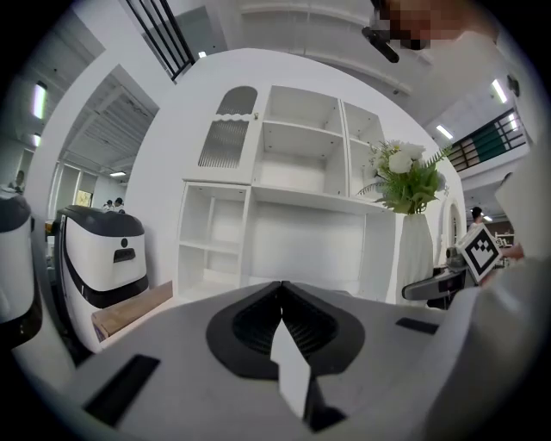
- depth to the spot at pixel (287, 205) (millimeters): 754
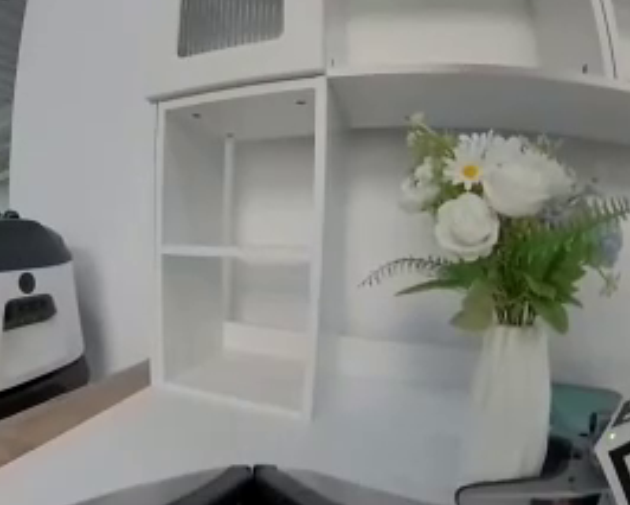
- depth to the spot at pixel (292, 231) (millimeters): 780
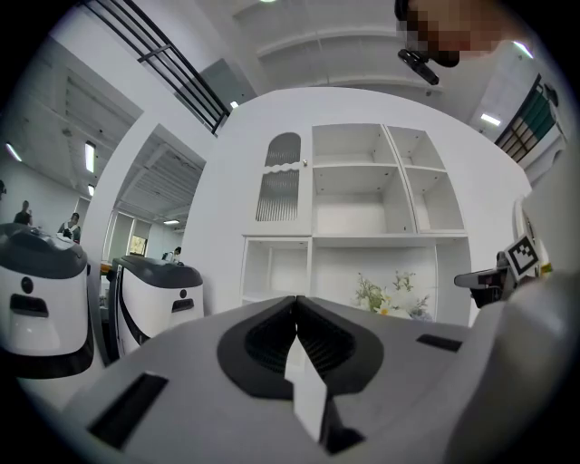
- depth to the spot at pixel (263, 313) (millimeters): 79
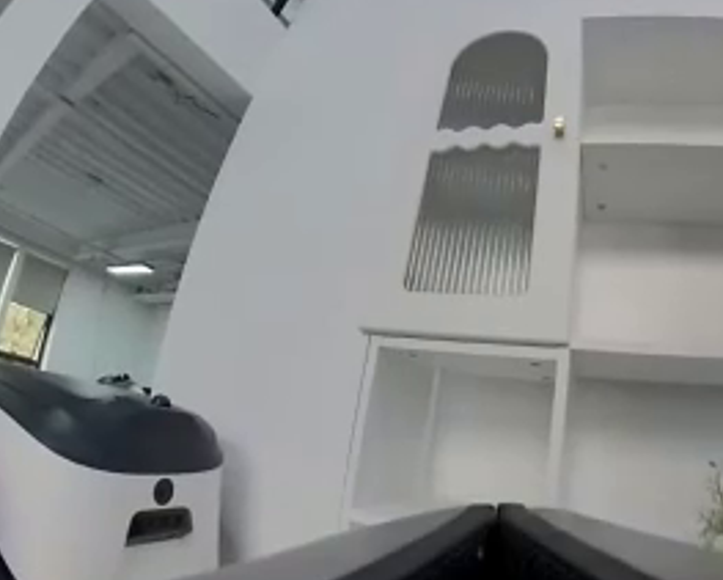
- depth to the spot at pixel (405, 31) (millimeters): 1342
